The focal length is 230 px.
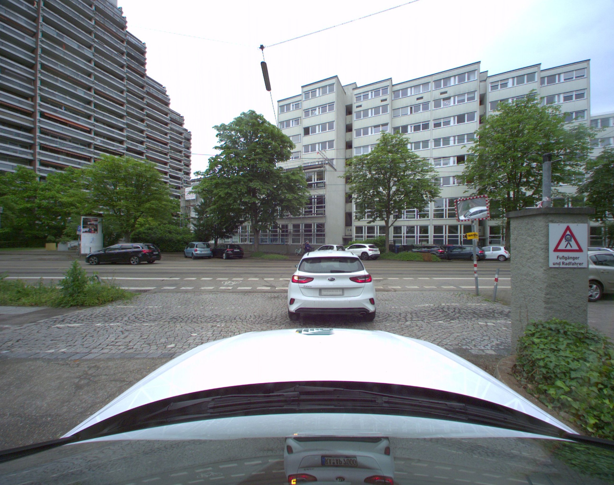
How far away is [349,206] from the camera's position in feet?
121

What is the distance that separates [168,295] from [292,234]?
25456mm

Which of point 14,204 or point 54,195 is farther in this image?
point 54,195

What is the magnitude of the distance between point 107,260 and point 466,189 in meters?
38.8

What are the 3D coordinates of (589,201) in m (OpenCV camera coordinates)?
(30.73, -4.34, 25.36)

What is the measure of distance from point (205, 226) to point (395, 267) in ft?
69.2

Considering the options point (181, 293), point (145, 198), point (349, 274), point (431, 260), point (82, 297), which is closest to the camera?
point (349, 274)

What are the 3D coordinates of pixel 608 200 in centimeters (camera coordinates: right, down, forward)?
(3036, -408, 2345)

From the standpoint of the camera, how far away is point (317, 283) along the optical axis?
434 cm

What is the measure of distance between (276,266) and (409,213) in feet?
84.4

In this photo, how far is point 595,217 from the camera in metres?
27.2

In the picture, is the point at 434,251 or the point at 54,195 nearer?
the point at 434,251

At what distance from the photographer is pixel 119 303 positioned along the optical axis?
6183 millimetres

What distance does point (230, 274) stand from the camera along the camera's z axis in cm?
1137

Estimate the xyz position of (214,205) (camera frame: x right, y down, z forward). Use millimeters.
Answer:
(-9596, -3477, 22903)

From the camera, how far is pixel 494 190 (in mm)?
26809

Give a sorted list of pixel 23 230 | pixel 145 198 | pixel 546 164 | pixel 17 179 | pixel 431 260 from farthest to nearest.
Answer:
pixel 23 230 > pixel 17 179 > pixel 145 198 > pixel 431 260 > pixel 546 164

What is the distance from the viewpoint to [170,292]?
7969 millimetres

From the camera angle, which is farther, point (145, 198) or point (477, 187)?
point (477, 187)

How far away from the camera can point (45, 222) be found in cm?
3339

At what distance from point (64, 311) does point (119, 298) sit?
1318 mm

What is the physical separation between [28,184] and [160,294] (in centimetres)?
4520

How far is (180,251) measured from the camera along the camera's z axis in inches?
1087
